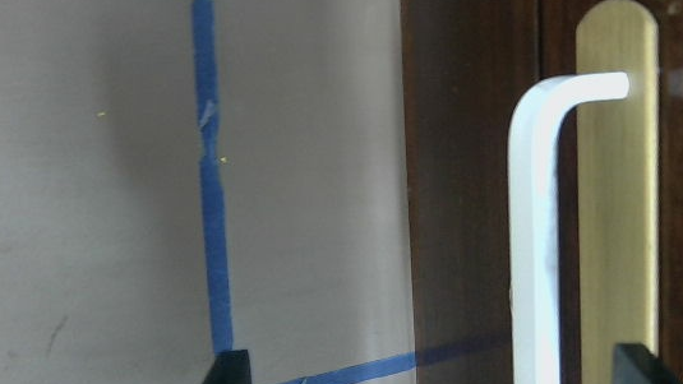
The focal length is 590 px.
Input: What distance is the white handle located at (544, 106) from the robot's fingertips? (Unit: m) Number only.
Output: 0.075
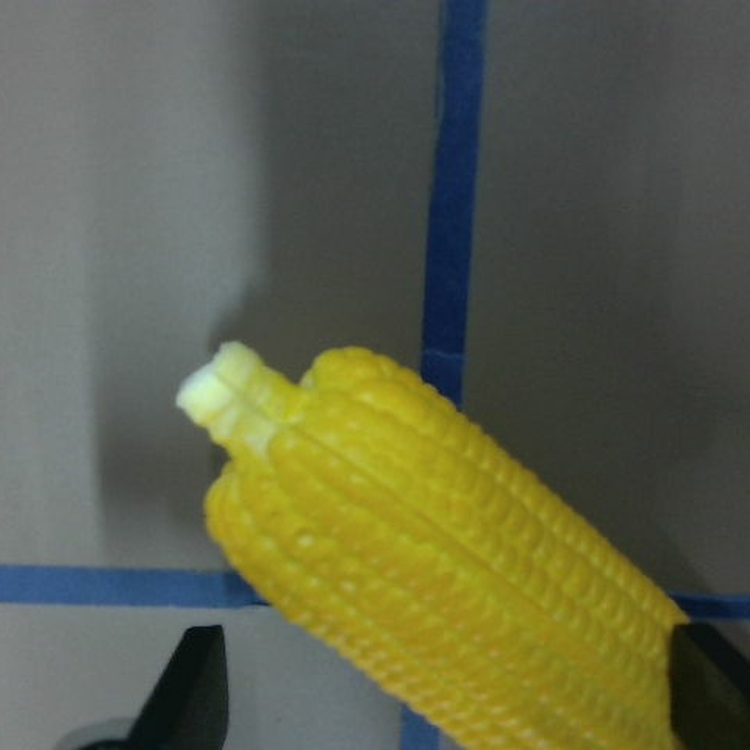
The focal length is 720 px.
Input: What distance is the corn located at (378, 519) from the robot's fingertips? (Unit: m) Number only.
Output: 0.047
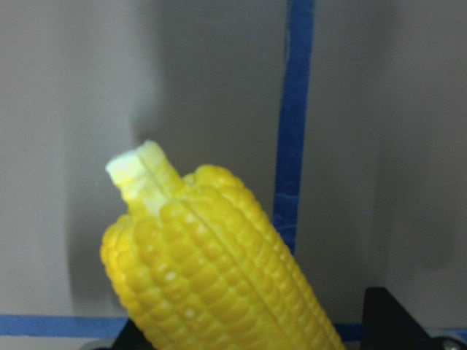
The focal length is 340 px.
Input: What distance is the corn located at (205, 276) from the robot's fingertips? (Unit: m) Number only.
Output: 0.077
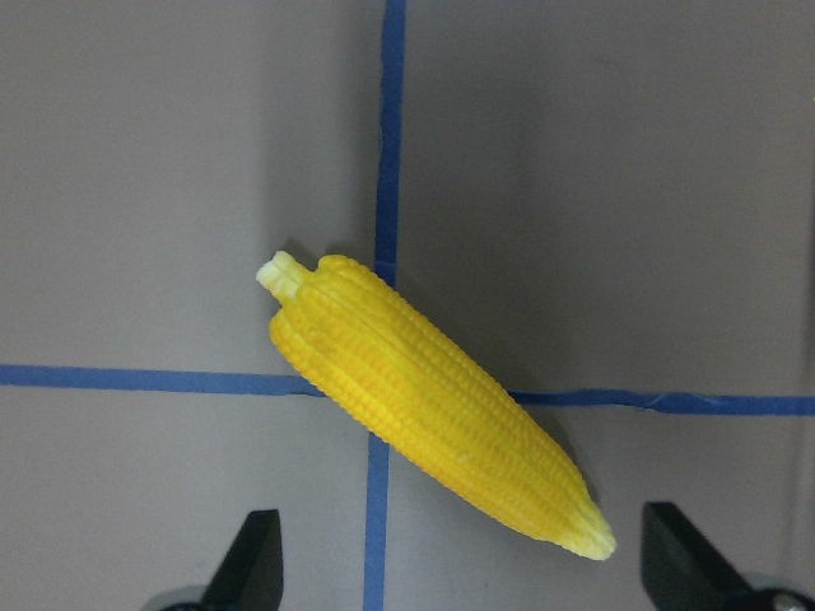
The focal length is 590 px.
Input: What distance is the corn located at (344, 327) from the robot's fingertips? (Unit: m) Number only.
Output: 0.096
